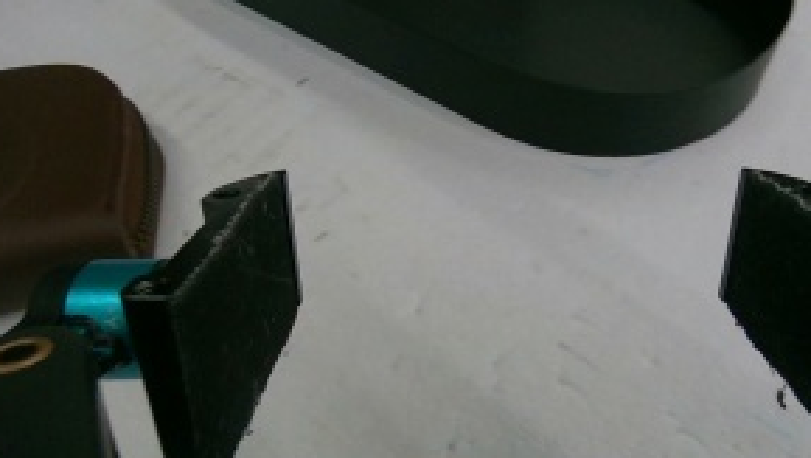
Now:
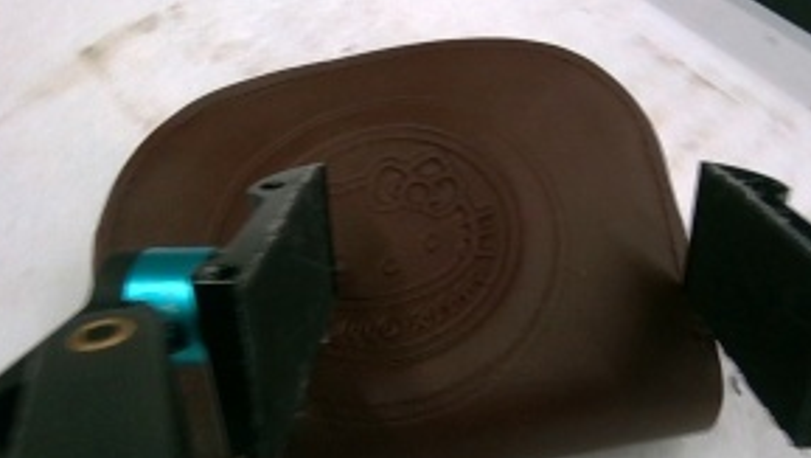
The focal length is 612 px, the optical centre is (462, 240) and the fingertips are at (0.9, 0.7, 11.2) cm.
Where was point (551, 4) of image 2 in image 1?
[139, 44]
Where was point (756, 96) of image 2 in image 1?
[263, 81]
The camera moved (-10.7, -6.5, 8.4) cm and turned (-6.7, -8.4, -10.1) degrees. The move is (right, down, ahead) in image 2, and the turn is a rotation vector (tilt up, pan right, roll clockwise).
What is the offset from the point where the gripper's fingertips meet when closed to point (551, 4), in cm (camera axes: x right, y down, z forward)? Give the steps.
Match in image 1: (139, 44)
Lens distortion: small
With the camera's turn undone = (139, 44) rotated by (6.7, 8.4, 10.1) degrees = (277, -70)
Disparity in x = 277 - 551 = -274 px
Pixels from centre = 277 - 462 = -185 px
Depth = (focal length * move right - pixels from centre * move ahead) / disparity = (612 * (-10.7) - (-185) * 8.4) / (-274) = (-6548.4 - (-1554)) / (-274) = -4994.4 / (-274) = 18.2 cm
Right of the camera = (x - centre x) * depth / focal length = (551 - 462) * 18.2 / 612 = 2.6 cm
Down from the camera = (y - centre y) * depth / focal length = (4 - 240) * 18.2 / 612 = -7.0 cm
From the fingertips = (right, down, depth) - fingertips = (2.6, -7.0, 18.2) - (0.9, 0.7, 11.2) = (1.7, -7.7, 7.0) cm
Between the fingers? no
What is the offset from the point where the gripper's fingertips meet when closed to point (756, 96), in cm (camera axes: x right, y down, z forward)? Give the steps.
Match in image 1: (263, 81)
Lens distortion: small
With the camera's turn undone = (263, 81) rotated by (6.7, 8.4, 10.1) degrees = (389, -17)
Disparity in x = 389 - 756 = -367 px
Pixels from centre = 389 - 462 = -73 px
Depth = (focal length * move right - pixels from centre * move ahead) / disparity = (612 * (-10.7) - (-73) * 8.4) / (-367) = (-6548.4 - (-613.2)) / (-367) = -5935.2 / (-367) = 16.2 cm
Right of the camera = (x - centre x) * depth / focal length = (756 - 462) * 16.2 / 612 = 7.8 cm
Down from the camera = (y - centre y) * depth / focal length = (96 - 240) * 16.2 / 612 = -3.8 cm
From the fingertips = (right, down, depth) - fingertips = (7.8, -3.8, 16.2) - (0.9, 0.7, 11.2) = (6.9, -4.5, 5.0) cm
Between the fingers? no
